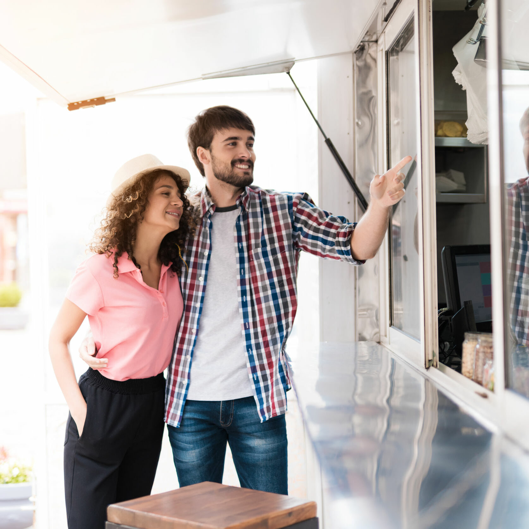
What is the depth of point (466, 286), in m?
1.943
